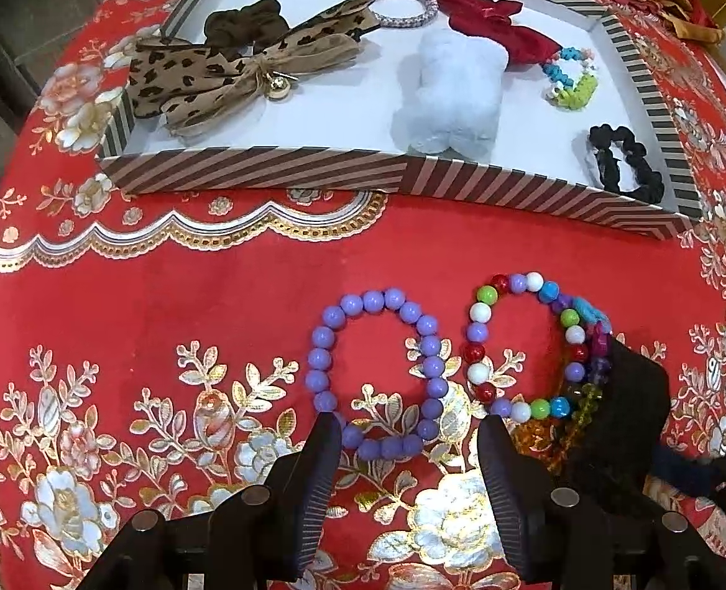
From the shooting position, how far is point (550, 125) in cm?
20.5

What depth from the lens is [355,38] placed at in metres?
0.190

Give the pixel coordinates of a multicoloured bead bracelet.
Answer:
[478,332]

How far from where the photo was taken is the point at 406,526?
14.5 cm

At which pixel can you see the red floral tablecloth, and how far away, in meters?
(225, 301), 0.167 meters

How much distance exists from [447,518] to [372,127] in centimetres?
19.7

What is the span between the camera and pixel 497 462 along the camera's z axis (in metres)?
0.089

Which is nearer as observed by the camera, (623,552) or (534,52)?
(623,552)

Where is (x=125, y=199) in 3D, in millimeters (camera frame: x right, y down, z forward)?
(-132, -55, 178)

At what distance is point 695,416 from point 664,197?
0.478 feet

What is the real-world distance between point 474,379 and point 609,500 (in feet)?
0.267

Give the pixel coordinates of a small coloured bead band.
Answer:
(574,78)

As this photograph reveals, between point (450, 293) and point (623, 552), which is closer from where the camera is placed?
point (623, 552)

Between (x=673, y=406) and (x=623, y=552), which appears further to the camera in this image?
(x=673, y=406)

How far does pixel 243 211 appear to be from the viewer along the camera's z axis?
0.178 meters

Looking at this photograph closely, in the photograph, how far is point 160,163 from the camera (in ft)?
0.489

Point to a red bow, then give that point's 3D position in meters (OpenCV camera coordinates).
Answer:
[487,21], at (0.071, -0.176, 0.187)

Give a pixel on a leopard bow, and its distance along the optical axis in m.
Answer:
(213, 78), 0.168 m

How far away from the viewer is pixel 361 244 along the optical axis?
0.581 ft

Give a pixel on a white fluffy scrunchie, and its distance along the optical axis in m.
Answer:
[456,96], 0.157 m

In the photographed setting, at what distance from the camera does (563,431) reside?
0.490 ft

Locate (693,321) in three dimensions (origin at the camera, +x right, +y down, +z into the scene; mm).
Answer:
(216, 11, 182)

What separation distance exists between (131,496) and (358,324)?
139 mm
